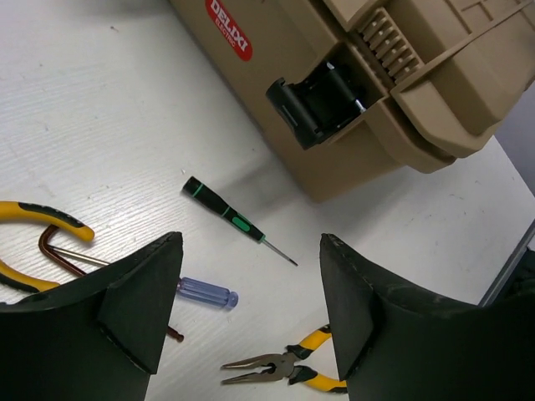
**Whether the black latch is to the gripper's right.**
Yes

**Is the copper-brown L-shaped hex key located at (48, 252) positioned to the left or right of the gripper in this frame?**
Left

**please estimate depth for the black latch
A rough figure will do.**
About 261 mm

